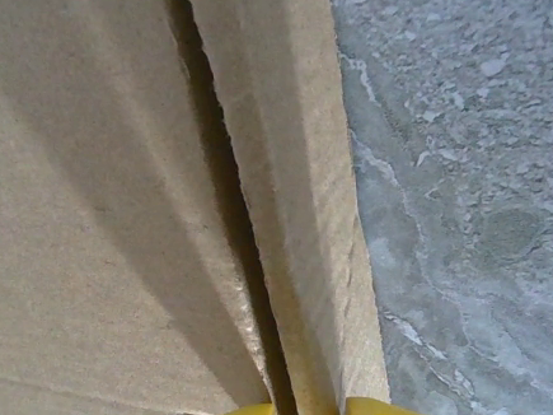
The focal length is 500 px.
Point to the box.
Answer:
(40, 185)

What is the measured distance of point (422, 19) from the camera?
88 millimetres

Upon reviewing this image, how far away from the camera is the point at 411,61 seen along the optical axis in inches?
3.60

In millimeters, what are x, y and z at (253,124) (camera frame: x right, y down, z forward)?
(-3, -12, 76)

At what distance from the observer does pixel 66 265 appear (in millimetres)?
121

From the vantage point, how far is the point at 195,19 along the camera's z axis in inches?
2.93

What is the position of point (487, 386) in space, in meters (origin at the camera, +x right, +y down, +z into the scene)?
(0.050, 0.042, 0.112)

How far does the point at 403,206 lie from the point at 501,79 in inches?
1.24

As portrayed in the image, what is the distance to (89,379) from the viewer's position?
141 mm

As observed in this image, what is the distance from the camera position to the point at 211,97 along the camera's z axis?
79mm

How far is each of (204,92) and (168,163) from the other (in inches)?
0.67

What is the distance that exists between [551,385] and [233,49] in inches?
3.80

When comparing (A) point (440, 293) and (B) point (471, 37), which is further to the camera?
(A) point (440, 293)

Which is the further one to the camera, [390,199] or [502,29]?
[390,199]

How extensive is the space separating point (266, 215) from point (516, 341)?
6.5 centimetres

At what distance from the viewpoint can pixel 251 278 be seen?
92 mm

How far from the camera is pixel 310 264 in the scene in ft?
0.287

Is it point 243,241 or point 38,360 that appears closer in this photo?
point 243,241
